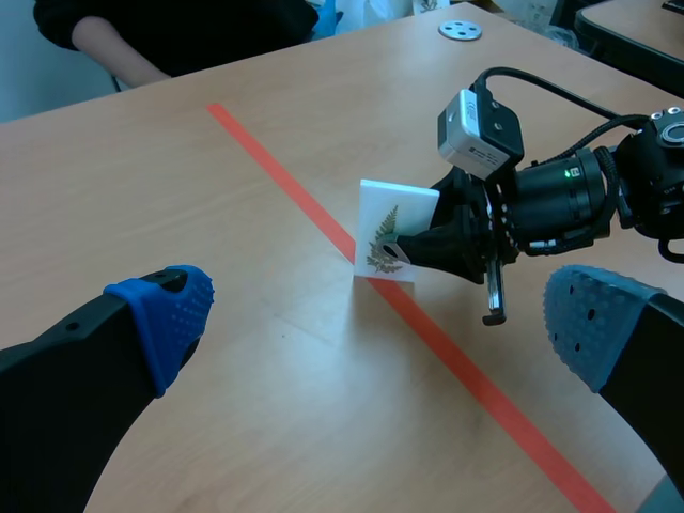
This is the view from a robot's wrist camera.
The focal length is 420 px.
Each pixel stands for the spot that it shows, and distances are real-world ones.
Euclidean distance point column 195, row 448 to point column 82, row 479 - 23.3 centimeters
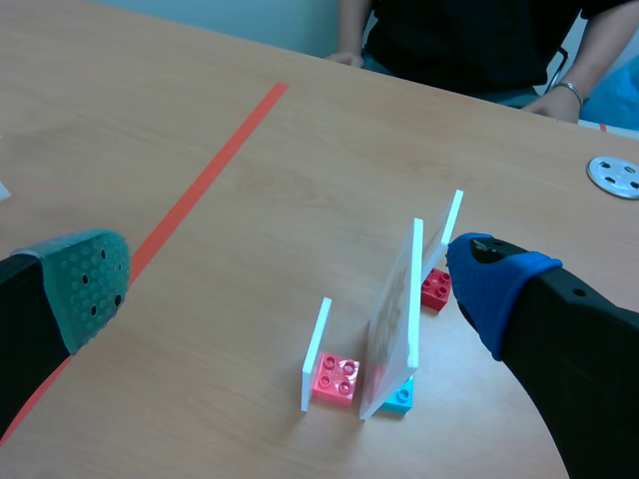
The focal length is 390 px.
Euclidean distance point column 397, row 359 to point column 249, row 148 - 36.1 centimeters
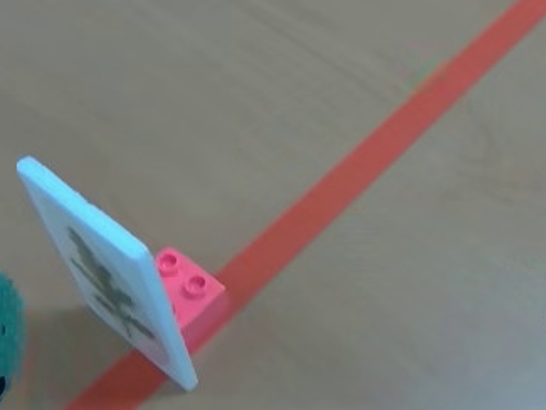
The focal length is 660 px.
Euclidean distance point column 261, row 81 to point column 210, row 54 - 3.5 centimeters
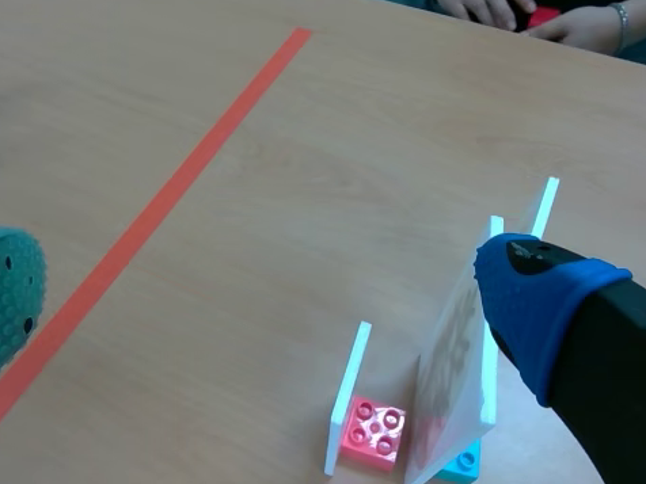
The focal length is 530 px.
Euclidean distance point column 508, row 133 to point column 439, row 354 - 28.0 centimeters
